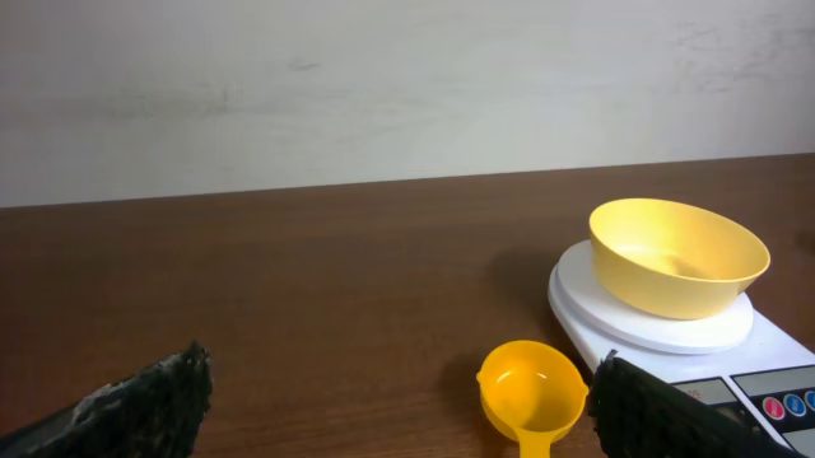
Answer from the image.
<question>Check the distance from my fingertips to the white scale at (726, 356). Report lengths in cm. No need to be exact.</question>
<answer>30</answer>
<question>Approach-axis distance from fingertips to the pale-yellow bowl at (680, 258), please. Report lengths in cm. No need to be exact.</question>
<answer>24</answer>
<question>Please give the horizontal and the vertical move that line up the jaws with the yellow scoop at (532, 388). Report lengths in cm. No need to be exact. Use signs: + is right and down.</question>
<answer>8, 13</answer>
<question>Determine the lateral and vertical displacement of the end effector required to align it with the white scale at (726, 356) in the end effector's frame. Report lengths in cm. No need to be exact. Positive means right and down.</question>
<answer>22, 13</answer>
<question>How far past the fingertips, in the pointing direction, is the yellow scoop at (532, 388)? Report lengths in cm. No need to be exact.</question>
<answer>12</answer>
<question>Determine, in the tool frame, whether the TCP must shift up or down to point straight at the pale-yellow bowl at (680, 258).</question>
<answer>down</answer>
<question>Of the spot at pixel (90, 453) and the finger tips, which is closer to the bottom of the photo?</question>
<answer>The spot at pixel (90, 453)</answer>
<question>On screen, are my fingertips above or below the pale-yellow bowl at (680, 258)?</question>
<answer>Below</answer>
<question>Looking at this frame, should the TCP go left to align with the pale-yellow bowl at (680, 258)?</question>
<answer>No</answer>
